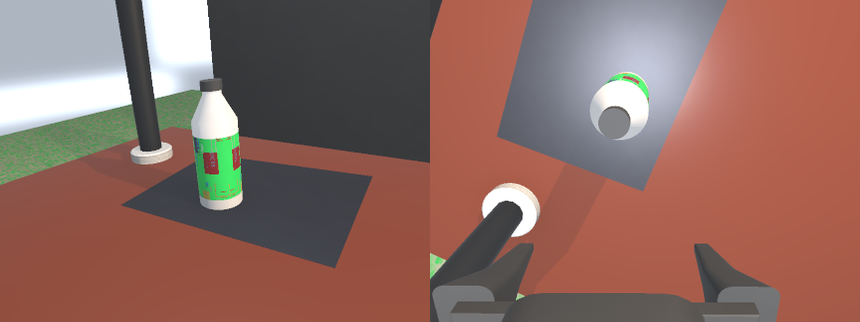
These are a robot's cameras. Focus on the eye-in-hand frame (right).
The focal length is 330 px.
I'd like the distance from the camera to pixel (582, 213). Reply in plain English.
Roughly 21.3 inches from the viewpoint.
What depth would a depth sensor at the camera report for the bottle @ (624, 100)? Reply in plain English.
Looks like 12.9 inches.
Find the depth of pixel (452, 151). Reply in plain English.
19.9 inches from the camera.
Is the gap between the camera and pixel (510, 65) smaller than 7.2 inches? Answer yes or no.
no
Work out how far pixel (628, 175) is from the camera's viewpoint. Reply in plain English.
It's about 20.3 inches away.
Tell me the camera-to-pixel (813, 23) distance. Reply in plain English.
About 17.2 inches from the camera.
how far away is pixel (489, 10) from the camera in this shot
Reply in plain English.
17.0 inches.
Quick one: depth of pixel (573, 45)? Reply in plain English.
About 17.6 inches from the camera.
